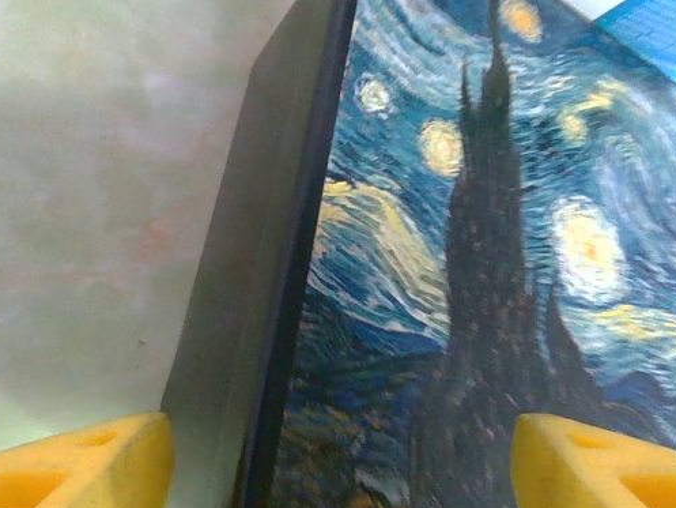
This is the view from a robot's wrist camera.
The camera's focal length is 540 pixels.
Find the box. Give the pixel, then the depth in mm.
[486, 268], 128 mm

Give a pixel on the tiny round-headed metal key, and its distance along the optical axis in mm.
I can't find the tiny round-headed metal key in this picture.

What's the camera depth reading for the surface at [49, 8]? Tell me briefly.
Maybe 177 mm.

